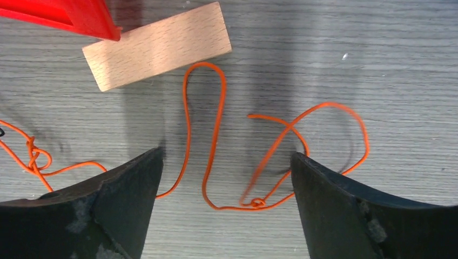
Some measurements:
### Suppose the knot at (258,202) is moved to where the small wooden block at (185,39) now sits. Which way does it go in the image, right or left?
left

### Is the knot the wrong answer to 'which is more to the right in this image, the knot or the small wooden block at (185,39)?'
no

